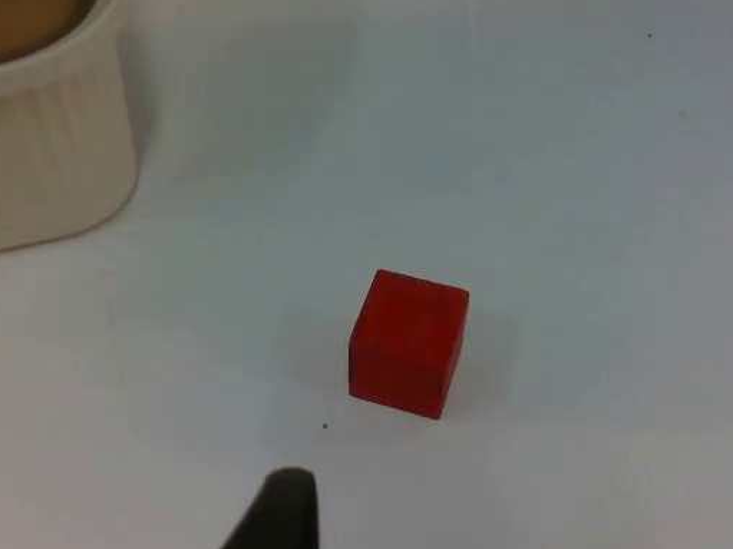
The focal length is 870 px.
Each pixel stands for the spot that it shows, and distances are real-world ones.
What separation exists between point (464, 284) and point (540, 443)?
109 millimetres

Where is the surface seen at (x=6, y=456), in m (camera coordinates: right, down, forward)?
(-0.175, 0.089, 0.425)

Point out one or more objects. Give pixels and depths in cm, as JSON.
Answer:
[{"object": "red block", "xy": [409, 343], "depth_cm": 40.9}]

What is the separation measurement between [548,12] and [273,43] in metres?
0.216

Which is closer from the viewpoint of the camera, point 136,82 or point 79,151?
point 79,151

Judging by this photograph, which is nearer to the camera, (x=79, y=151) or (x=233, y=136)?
(x=79, y=151)

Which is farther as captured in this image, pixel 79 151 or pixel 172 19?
pixel 172 19

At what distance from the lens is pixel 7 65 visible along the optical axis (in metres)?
0.416

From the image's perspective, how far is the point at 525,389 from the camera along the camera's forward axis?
0.451 metres

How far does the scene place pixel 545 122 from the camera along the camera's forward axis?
1.966ft

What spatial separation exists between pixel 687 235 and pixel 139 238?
327 mm

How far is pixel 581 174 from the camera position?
564mm

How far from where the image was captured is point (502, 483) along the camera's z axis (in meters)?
0.415

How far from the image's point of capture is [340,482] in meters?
0.415

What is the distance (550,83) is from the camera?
62.9 cm

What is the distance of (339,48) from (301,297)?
248 millimetres

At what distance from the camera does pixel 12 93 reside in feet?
1.414

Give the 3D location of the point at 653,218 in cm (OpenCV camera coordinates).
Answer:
(17.4, -3.4, 53.6)
